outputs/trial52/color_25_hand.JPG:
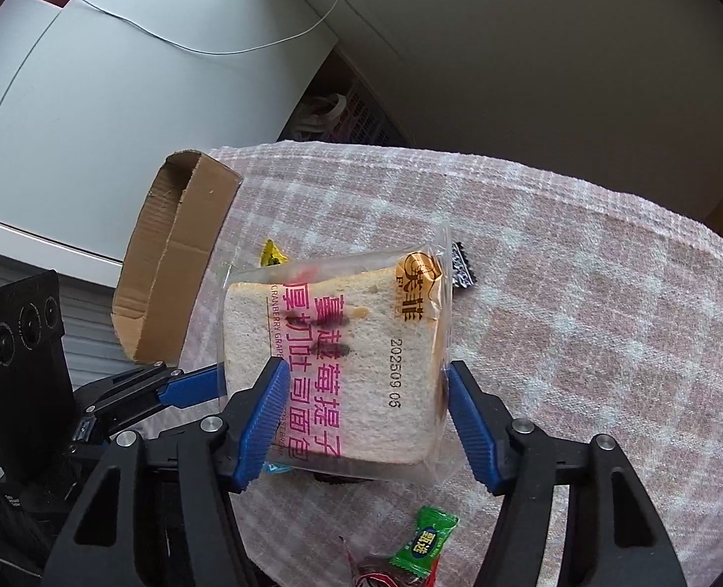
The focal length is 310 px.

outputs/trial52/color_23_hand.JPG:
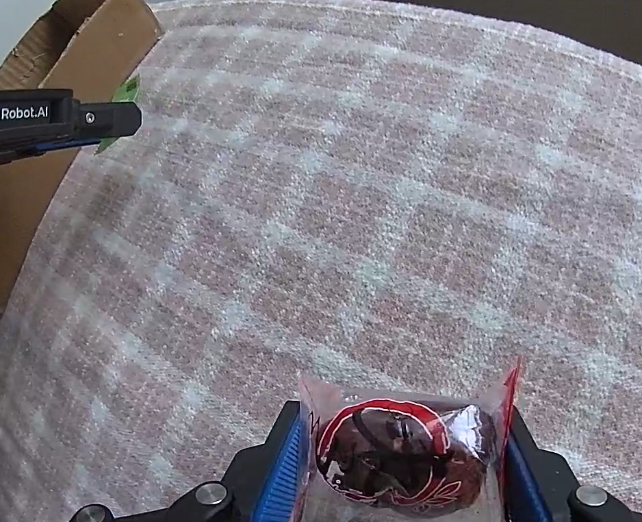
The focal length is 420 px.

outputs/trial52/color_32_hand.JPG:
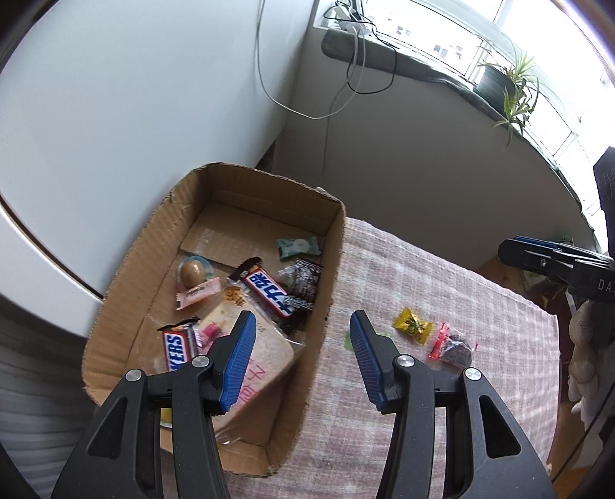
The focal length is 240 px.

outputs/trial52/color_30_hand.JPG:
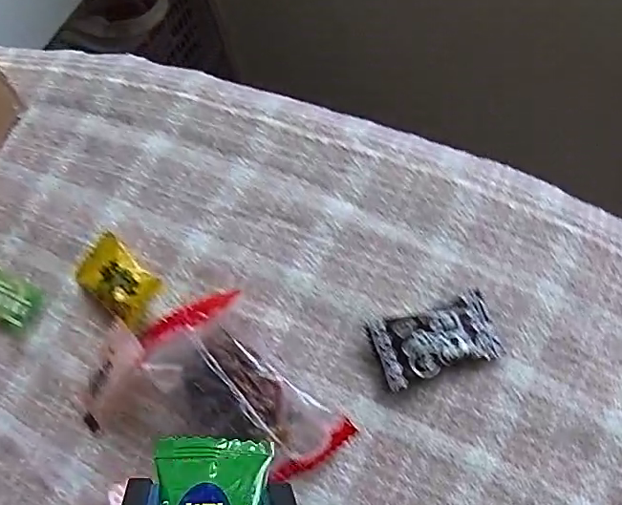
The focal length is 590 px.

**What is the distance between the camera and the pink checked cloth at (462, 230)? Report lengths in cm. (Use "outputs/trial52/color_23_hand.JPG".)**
16.1 cm

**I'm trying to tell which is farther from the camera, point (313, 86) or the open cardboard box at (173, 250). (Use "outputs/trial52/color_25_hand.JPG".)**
point (313, 86)

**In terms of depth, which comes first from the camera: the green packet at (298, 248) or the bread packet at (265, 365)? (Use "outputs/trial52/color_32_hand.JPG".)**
the bread packet

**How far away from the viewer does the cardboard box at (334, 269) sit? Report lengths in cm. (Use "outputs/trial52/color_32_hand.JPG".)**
20.3 cm

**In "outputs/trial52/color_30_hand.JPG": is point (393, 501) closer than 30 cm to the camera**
yes

